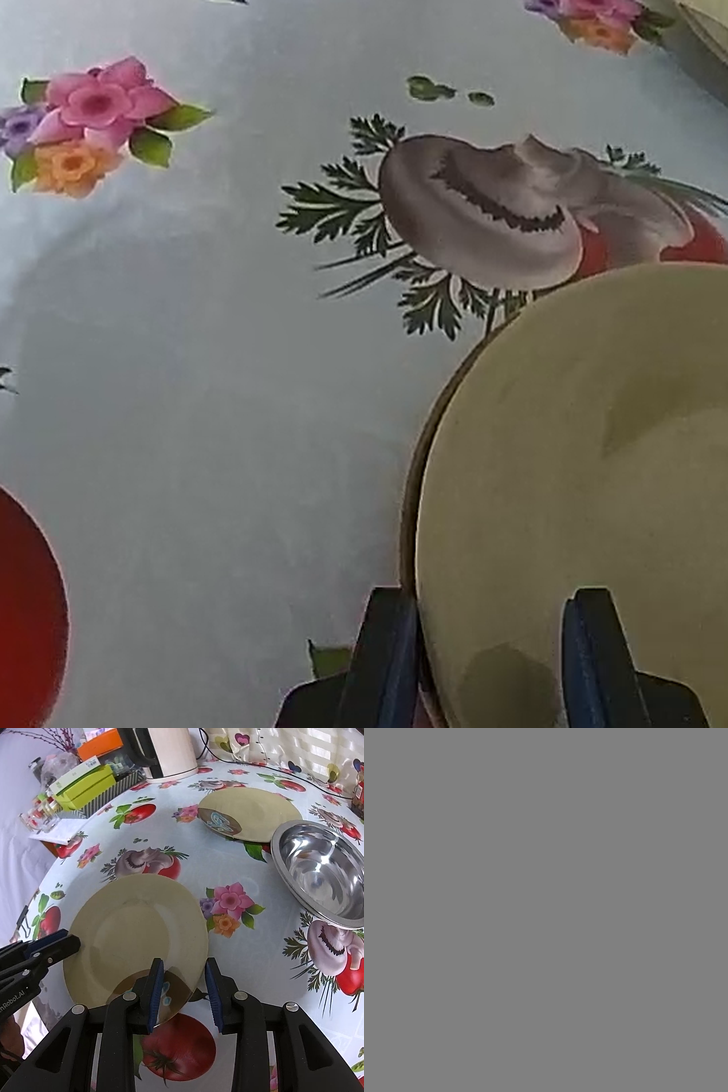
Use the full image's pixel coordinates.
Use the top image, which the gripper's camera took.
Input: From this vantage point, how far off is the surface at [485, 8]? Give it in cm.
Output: ~26.2 cm
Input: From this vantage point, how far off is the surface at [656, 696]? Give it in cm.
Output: ~8.7 cm
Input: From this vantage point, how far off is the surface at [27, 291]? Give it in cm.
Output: ~17.6 cm
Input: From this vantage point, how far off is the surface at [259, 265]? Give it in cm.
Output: ~18.7 cm
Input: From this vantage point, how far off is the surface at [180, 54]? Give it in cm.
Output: ~22.8 cm
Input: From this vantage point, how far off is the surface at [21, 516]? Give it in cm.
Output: ~14.7 cm
